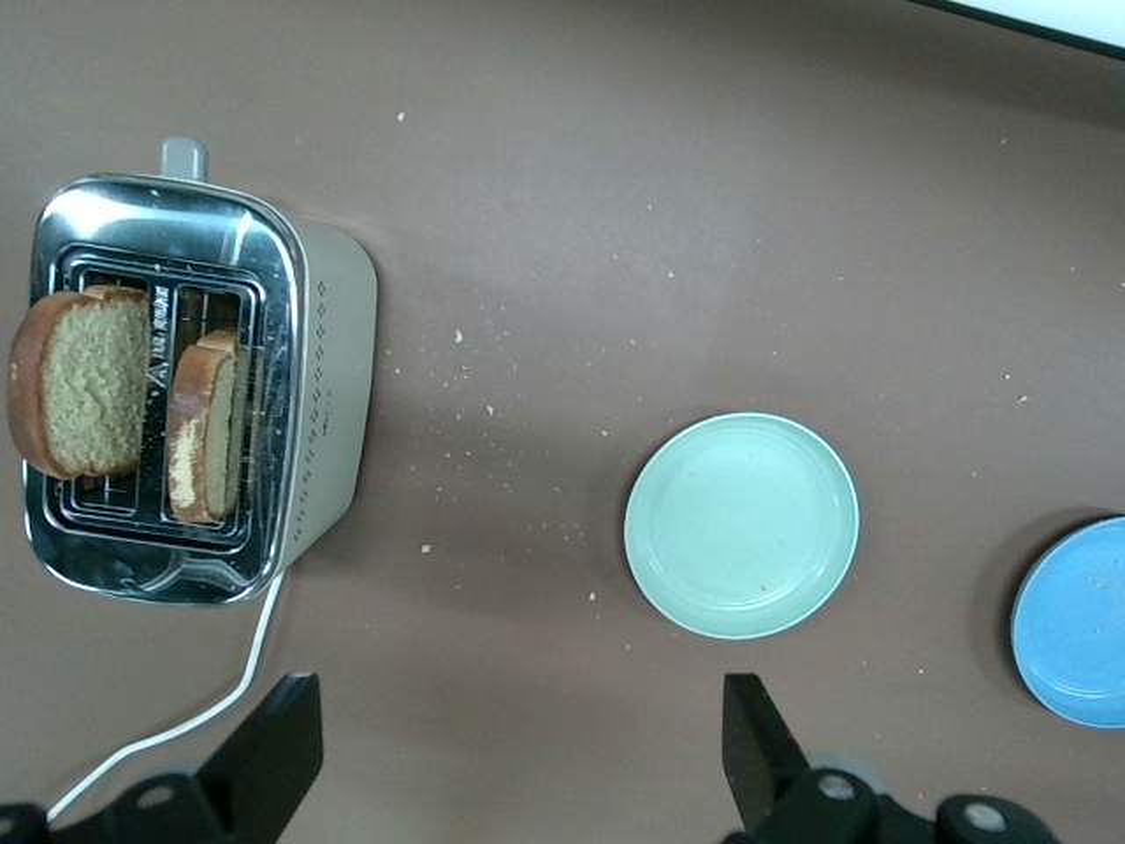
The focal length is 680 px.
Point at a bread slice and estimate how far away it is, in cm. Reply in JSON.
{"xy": [79, 347], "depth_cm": 35.9}
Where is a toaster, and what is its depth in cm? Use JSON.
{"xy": [217, 259], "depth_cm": 37.3}
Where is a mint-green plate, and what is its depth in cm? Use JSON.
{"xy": [744, 509], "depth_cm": 59.0}
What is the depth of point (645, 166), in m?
0.546
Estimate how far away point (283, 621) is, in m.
0.602
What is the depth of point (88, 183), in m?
0.368
